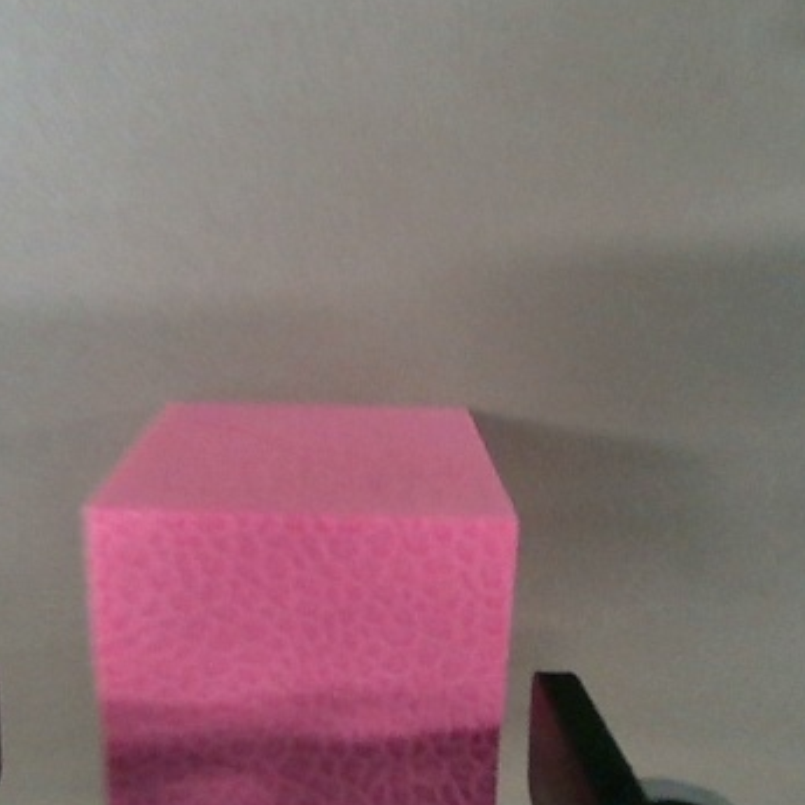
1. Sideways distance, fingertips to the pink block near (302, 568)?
0.8 cm to the right
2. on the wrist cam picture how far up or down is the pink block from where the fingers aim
3.9 cm up
